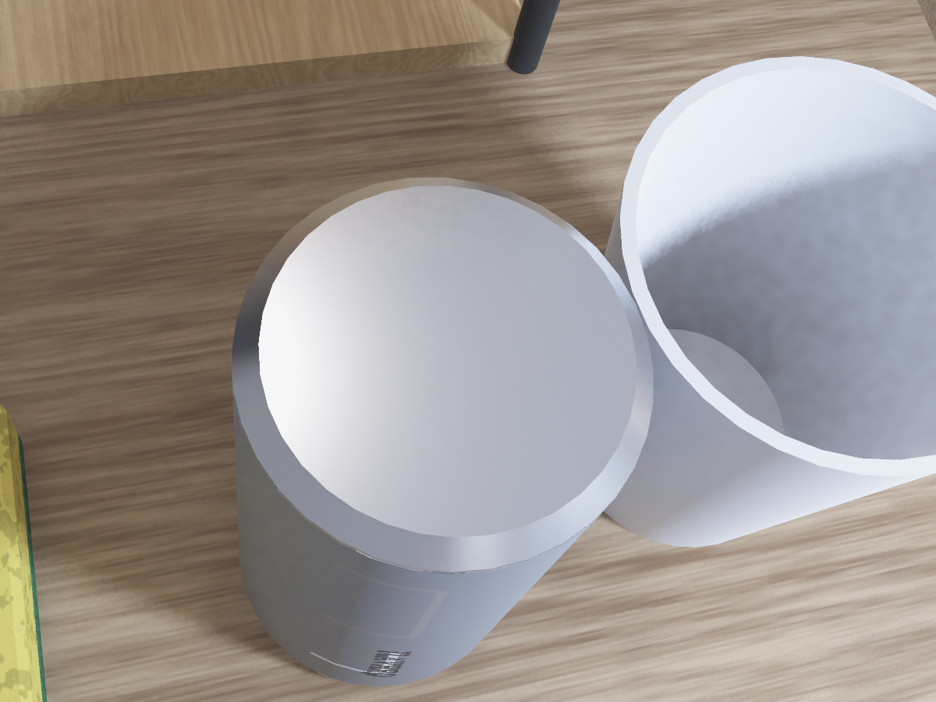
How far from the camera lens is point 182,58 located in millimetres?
328

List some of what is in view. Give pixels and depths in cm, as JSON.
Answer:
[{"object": "cup", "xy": [781, 296], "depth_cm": 30.6}]

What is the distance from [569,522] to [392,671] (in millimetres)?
96

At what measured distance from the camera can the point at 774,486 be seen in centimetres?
23.0

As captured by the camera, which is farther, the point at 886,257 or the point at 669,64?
the point at 669,64

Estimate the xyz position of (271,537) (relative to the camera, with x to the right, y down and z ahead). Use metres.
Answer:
(-0.033, 0.031, 0.204)

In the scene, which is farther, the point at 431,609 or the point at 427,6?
the point at 427,6

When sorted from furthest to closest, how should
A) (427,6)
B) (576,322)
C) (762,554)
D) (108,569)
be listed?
(427,6) → (762,554) → (108,569) → (576,322)

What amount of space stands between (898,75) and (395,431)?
0.268 meters

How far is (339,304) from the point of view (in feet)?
0.609

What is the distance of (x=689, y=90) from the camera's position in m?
0.238

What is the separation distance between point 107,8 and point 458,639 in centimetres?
20.0

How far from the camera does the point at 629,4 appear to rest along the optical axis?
14.81 inches

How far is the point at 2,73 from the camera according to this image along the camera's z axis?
31.8cm

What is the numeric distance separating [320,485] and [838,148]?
0.149 metres

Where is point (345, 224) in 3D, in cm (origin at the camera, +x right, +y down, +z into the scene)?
(-1.9, -2.0, 19.1)

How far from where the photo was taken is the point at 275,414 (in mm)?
177

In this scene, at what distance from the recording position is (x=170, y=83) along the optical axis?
0.330 m
